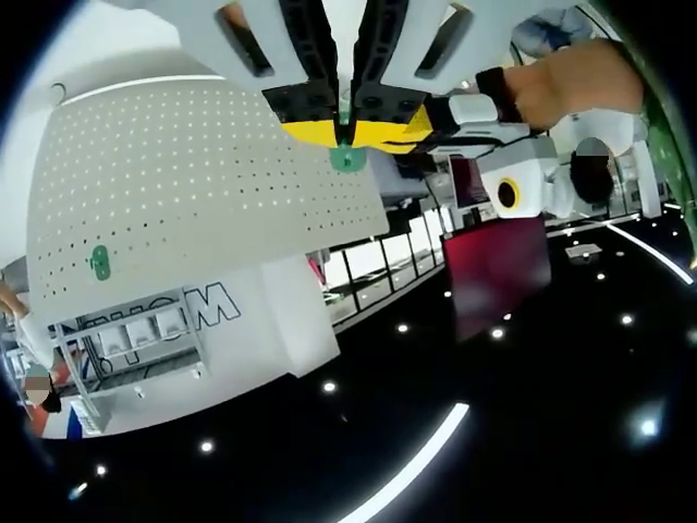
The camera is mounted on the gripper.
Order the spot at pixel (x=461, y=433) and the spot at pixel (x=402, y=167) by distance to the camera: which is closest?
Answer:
The spot at pixel (x=461, y=433)
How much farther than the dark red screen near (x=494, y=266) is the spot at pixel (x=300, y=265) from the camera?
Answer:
2.12 m
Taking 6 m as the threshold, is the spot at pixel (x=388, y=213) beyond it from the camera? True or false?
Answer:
False
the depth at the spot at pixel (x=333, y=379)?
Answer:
3.02 m
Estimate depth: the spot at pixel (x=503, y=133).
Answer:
0.12 m
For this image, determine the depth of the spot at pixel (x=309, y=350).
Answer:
2.69 m
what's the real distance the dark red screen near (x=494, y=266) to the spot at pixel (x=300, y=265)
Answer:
2.37 m
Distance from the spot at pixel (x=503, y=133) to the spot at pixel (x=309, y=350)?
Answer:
2.93 m
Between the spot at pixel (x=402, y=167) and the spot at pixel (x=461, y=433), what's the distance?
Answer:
2.91 m
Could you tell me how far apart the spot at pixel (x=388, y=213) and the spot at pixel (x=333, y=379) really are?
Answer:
2.48 m
